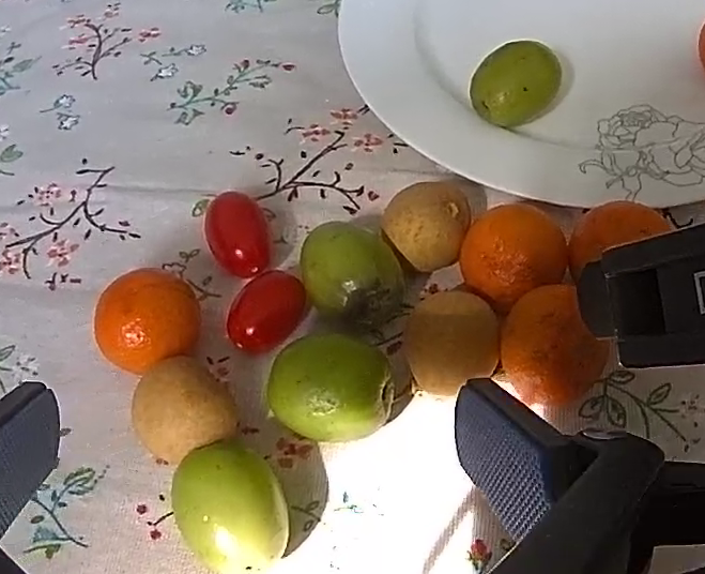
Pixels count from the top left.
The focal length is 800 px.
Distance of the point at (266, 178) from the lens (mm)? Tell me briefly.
It's about 277 millimeters away.

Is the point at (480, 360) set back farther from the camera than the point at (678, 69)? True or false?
False.

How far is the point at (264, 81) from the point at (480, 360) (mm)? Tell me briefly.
I get 161 millimeters.

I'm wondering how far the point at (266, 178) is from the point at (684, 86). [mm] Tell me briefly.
It comes to 162 millimeters.

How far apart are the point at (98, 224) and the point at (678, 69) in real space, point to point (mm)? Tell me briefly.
Somewhere around 227 millimeters.

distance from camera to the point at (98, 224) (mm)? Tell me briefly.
About 272 millimeters from the camera.

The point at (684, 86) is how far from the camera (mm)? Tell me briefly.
It's about 280 millimeters away.

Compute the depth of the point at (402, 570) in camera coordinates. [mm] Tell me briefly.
The camera is 194 millimeters from the point at (402, 570).

